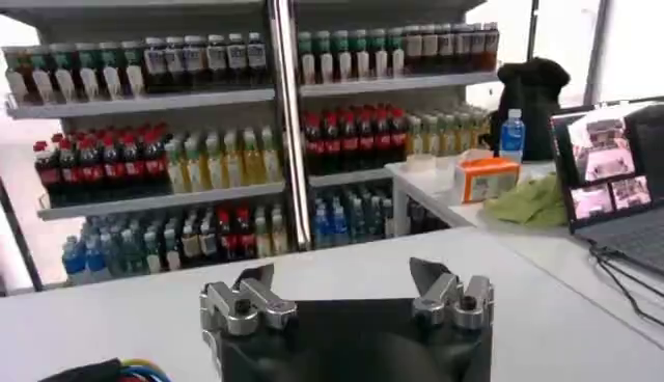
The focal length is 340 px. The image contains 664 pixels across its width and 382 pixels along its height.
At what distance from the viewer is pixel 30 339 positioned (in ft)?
1.538

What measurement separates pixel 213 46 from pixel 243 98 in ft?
0.685

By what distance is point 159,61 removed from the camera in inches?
46.88

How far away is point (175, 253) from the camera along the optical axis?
1.354 m

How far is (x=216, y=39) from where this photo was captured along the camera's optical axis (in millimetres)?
1229

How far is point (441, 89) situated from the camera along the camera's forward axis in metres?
1.778

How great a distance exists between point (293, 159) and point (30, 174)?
149.4 centimetres

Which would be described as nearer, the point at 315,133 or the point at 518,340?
the point at 518,340

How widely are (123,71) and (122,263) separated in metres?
0.723

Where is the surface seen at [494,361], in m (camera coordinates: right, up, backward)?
(0.187, -0.194, -0.391)

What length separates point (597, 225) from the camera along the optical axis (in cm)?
66.5

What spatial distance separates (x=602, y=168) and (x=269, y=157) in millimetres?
1039

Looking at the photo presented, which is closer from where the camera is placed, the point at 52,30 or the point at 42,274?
the point at 52,30

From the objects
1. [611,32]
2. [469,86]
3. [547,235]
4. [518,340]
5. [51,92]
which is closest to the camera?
[518,340]

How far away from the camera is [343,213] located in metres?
1.503

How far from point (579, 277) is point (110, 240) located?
4.739 ft

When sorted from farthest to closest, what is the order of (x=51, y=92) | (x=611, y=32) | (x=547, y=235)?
(x=611, y=32) → (x=51, y=92) → (x=547, y=235)

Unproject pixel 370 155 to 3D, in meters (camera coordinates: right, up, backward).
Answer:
(0.157, 0.173, -1.456)

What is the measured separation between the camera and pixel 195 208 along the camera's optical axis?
5.018 ft

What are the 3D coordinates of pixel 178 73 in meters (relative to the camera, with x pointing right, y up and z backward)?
(-0.564, 0.444, -1.222)

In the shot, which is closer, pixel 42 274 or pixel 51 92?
pixel 51 92

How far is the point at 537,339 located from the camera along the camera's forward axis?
418mm

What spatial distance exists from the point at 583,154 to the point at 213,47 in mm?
1174
